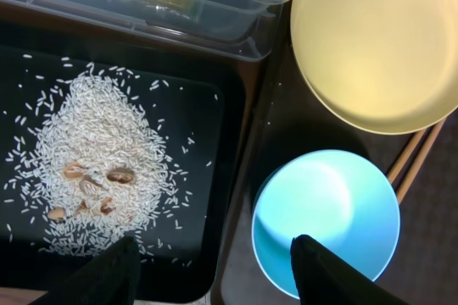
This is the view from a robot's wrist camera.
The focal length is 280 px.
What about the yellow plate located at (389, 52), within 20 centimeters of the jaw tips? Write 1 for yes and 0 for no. 0
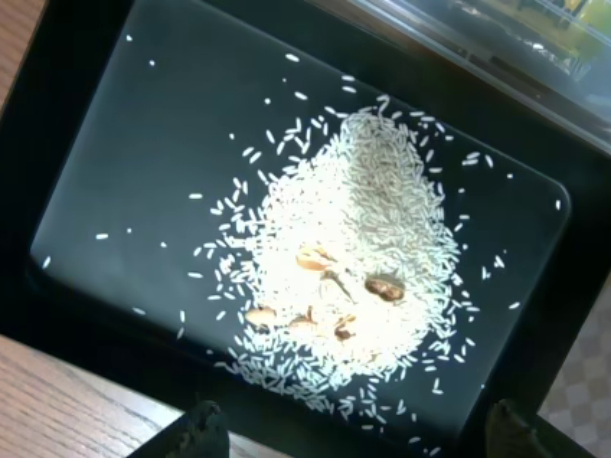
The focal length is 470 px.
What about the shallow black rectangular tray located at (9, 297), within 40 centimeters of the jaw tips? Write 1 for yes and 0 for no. 1
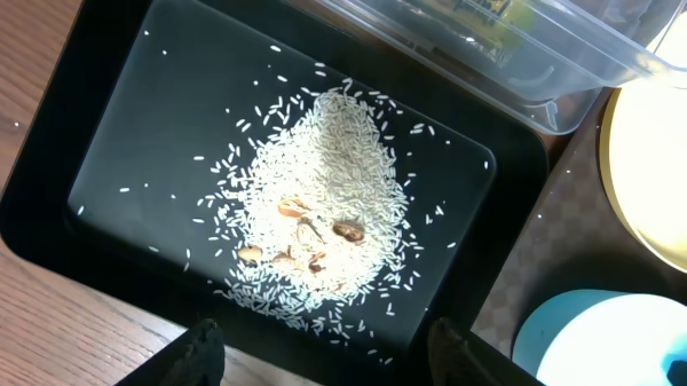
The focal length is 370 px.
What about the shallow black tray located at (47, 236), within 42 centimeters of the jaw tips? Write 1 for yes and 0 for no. 1
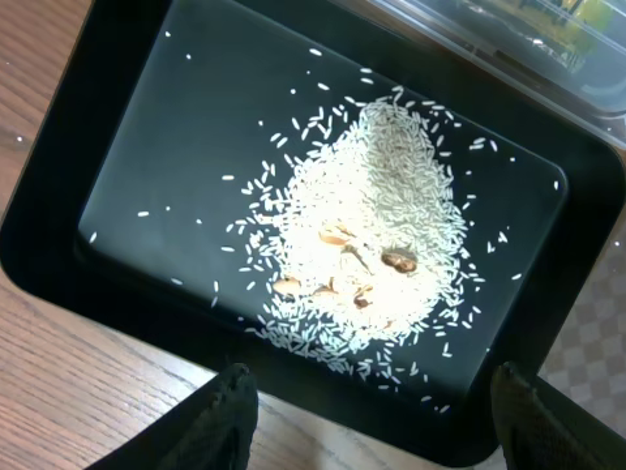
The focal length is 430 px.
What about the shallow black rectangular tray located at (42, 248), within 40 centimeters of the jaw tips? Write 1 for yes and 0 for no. 1
